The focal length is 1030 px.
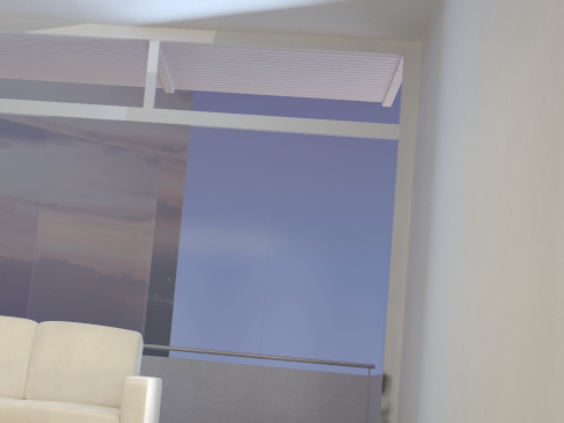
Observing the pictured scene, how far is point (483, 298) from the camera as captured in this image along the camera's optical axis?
210 inches

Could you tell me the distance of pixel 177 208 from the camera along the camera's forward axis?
28.6ft

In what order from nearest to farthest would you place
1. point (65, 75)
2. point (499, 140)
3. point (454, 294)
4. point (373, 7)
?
point (499, 140) → point (454, 294) → point (373, 7) → point (65, 75)

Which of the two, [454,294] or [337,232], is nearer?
[454,294]

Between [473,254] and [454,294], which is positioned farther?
[454,294]

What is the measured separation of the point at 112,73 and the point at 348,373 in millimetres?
3826

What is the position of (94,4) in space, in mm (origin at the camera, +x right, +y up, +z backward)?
(-1552, 1715, -8463)

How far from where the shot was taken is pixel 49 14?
28.8 feet

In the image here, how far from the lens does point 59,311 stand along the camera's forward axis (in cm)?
854

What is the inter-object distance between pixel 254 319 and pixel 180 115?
1.86 metres

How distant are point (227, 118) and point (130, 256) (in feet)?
4.73

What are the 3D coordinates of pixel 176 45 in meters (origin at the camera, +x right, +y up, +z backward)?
(-0.94, 1.47, -9.12)

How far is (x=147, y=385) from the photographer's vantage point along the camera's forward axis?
535cm

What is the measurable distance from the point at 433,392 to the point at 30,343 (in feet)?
8.43

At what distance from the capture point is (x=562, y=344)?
3.83m

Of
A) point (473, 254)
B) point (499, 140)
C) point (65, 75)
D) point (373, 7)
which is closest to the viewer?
point (499, 140)

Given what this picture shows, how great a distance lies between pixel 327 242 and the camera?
8.68m

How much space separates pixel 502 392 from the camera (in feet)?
15.5

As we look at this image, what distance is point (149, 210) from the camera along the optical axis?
870 cm

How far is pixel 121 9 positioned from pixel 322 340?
3217mm

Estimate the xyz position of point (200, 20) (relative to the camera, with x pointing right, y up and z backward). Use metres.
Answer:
(-0.69, 1.61, -8.70)

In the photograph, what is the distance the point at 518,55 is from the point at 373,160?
149 inches

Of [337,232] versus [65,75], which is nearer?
[337,232]
